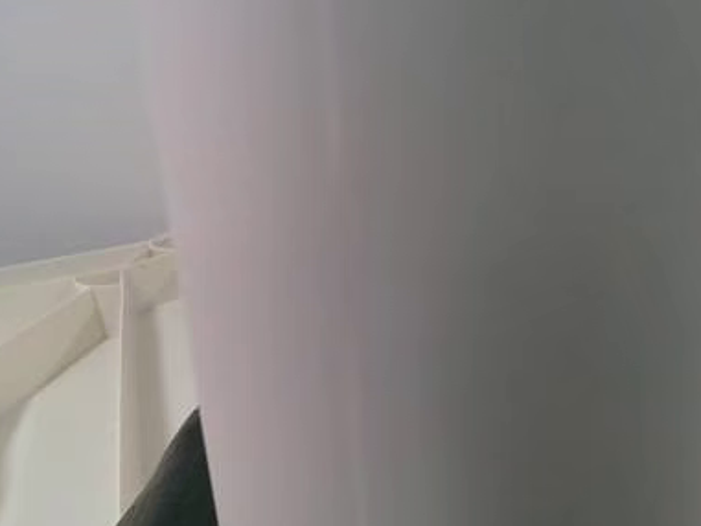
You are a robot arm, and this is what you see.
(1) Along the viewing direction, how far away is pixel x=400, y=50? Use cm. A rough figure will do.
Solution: Around 5 cm
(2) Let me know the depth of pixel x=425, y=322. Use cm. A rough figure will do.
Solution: Around 5 cm
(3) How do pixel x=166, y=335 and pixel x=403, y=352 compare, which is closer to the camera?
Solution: Pixel x=403, y=352
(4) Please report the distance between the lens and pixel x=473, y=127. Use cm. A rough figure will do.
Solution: Around 5 cm
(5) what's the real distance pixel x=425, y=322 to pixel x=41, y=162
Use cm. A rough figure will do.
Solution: Around 55 cm
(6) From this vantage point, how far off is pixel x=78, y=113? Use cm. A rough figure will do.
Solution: Around 53 cm
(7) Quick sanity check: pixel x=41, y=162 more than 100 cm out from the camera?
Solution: No
